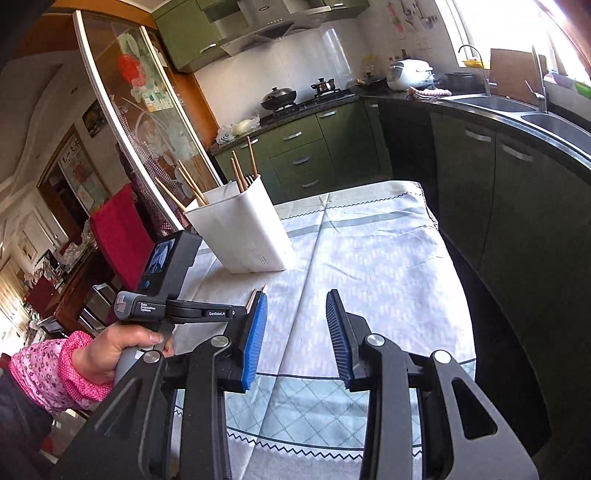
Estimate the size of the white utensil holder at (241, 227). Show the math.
True size ≈ 16.5 cm
Opposite edges: (218, 187), (258, 271)
Size in pixels = sqrt((258 - 218)^2 + (271 - 187)^2) = 93 px
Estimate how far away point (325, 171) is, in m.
1.83
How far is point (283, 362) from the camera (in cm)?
25.6
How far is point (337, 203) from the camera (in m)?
0.49
